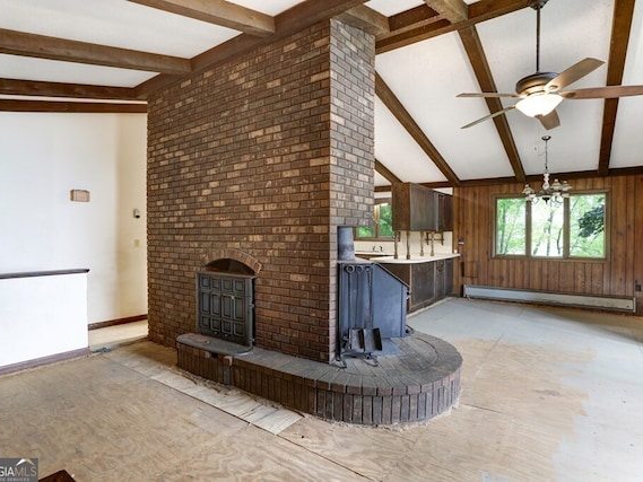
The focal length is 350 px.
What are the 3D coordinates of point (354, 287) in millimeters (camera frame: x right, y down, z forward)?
(287, 402, 3068)

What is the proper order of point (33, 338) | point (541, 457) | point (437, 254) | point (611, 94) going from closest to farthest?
point (541, 457), point (611, 94), point (33, 338), point (437, 254)

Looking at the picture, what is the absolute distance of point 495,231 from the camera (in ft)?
24.1

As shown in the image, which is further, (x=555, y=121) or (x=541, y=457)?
(x=555, y=121)

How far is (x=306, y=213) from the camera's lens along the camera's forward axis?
3.05 meters

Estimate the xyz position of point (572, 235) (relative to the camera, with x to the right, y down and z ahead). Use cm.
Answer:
(478, -11, 665)

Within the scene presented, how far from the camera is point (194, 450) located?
2.32m

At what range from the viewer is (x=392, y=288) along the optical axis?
324cm

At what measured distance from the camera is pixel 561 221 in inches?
267

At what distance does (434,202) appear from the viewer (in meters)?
7.03

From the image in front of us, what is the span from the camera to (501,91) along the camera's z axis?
4.71m

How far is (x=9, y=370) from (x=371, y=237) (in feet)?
23.3

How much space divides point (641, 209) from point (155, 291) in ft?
25.7

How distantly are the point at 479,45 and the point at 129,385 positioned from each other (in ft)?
16.5

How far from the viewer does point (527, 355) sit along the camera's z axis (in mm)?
4089

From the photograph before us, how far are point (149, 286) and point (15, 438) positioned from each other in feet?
7.72

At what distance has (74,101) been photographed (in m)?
4.78

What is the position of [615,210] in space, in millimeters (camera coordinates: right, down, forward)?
(5225, -543, 6190)

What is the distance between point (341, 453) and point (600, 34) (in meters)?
4.69

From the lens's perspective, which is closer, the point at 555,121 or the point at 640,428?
the point at 640,428

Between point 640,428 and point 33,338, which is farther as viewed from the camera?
point 33,338

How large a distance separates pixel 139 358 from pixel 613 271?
763 cm

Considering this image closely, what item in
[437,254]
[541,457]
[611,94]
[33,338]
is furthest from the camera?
[437,254]
